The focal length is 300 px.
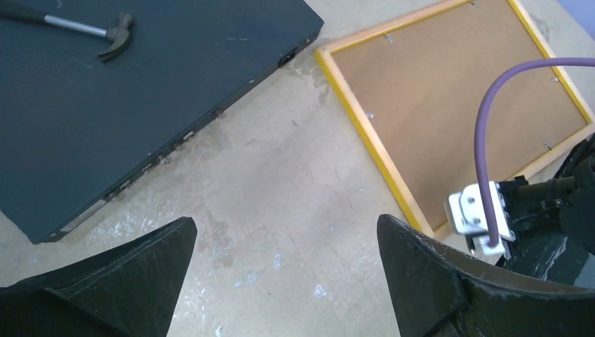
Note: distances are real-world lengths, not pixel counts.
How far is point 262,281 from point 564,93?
65.3cm

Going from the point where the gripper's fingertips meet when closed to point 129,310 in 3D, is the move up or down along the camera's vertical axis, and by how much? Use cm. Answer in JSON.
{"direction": "down", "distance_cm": 1.7}

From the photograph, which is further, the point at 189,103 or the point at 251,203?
the point at 251,203

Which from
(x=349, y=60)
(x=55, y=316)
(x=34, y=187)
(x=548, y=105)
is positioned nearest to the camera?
(x=55, y=316)

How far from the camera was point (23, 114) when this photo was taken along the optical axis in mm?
323

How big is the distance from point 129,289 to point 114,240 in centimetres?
31.8

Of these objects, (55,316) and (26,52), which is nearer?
(55,316)

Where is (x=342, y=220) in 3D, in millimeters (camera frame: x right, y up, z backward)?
(57, -68, -422)

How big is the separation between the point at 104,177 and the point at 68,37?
0.176 metres

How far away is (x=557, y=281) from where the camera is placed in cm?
47.0

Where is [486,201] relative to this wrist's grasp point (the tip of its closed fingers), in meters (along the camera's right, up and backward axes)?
(0.174, -0.002, -0.121)

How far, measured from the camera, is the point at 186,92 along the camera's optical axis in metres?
0.367

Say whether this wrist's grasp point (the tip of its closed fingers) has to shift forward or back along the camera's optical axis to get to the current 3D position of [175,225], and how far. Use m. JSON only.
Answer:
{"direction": "back", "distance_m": 0.022}

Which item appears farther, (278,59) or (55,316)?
(278,59)

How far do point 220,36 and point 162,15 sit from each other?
0.076 m

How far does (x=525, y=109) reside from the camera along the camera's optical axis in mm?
538

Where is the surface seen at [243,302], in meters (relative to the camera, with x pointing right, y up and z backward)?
(-0.073, -0.162, -0.372)

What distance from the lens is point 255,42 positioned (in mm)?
402

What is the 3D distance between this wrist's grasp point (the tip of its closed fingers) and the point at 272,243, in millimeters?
258

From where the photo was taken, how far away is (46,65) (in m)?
0.339

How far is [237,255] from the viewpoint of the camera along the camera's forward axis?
0.382 meters

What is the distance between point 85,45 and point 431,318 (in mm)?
440

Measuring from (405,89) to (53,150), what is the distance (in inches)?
18.94

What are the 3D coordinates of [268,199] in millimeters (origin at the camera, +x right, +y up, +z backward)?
(-45, -37, -406)

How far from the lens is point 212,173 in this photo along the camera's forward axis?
396mm

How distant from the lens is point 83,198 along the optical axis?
31.8 cm

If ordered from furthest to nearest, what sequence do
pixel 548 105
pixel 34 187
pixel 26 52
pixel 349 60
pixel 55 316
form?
pixel 548 105, pixel 349 60, pixel 26 52, pixel 34 187, pixel 55 316
